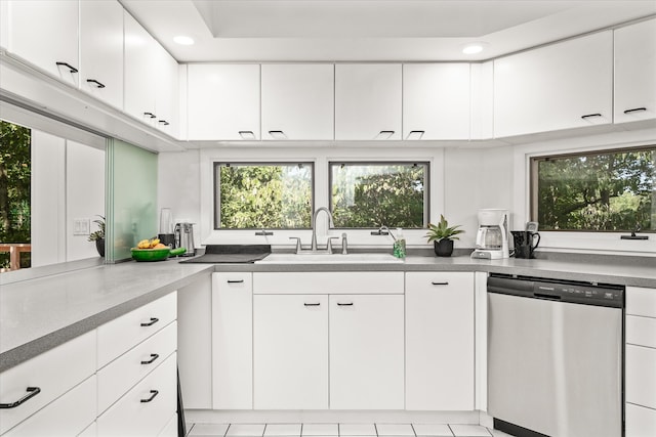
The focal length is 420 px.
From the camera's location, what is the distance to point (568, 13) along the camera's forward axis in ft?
6.90

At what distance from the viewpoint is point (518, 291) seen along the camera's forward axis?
221 centimetres

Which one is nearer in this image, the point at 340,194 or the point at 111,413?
the point at 111,413

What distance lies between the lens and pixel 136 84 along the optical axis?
2102mm

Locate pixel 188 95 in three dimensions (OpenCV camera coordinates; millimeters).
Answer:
(-903, -794, 2689)

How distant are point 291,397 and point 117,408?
48.0 inches

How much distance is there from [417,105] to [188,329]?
1.96m

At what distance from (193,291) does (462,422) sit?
1746mm

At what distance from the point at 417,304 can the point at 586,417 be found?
0.94m

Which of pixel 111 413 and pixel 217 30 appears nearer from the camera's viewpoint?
pixel 111 413

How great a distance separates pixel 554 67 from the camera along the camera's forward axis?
2395 millimetres

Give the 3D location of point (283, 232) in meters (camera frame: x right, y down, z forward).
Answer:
(-0.32, 0.10, 3.02)

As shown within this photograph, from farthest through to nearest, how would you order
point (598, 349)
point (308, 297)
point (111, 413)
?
point (308, 297) → point (598, 349) → point (111, 413)

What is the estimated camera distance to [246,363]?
7.80 feet

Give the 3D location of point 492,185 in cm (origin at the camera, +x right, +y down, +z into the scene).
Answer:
(117, -23, 296)

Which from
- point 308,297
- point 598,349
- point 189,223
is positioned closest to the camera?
point 598,349

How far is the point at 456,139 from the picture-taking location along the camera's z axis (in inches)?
107

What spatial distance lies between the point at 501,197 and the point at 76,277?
260 centimetres

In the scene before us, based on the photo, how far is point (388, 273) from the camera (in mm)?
2387

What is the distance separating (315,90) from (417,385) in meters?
1.90

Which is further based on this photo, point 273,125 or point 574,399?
point 273,125

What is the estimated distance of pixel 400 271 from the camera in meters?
2.38

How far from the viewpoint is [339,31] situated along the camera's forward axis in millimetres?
2398
